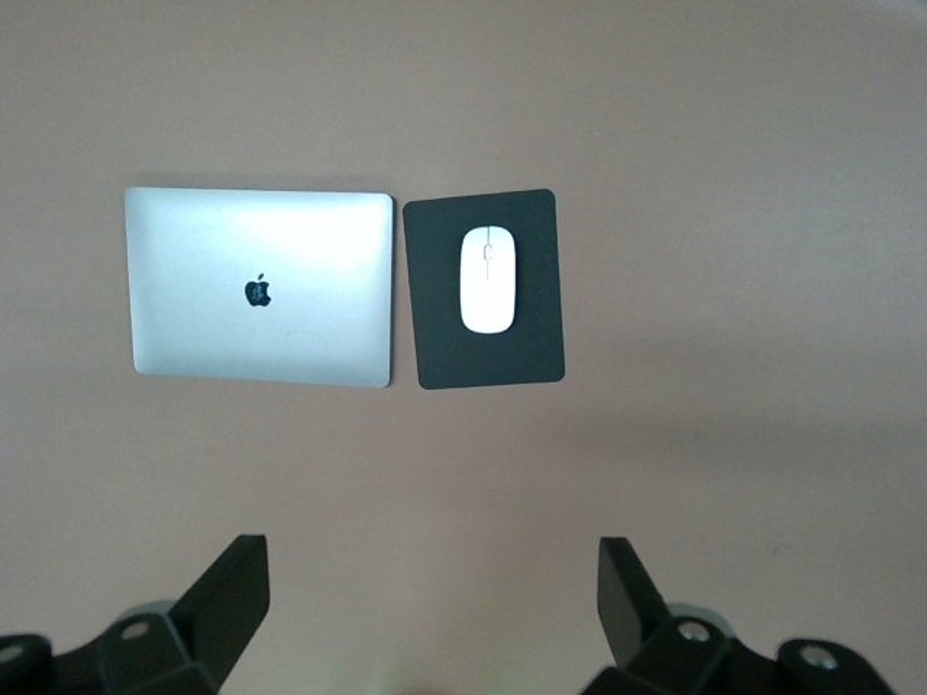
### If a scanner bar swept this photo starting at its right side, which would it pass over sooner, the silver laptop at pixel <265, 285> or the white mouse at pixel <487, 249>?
The white mouse

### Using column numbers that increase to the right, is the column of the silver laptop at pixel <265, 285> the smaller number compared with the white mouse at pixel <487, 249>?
Yes

